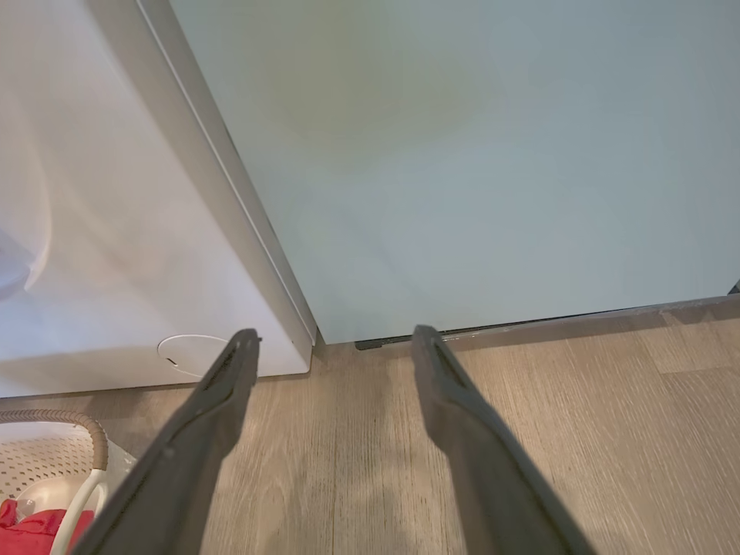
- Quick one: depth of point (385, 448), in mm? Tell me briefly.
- From the lens, point (385, 448) is about 432 millimetres away.
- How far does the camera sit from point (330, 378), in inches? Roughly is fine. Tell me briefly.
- Point (330, 378) has a depth from the camera of 20 inches.
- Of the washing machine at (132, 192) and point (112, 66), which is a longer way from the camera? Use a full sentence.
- In this photo, of the washing machine at (132, 192) and point (112, 66), the more distant one is the washing machine at (132, 192).
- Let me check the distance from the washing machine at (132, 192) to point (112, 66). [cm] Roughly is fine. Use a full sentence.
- The washing machine at (132, 192) and point (112, 66) sit about 9 centimetres from each other.
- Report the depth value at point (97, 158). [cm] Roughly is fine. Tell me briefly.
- Along the camera's viewing axis, point (97, 158) is 23 centimetres out.
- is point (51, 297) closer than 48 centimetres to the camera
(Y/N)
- Y
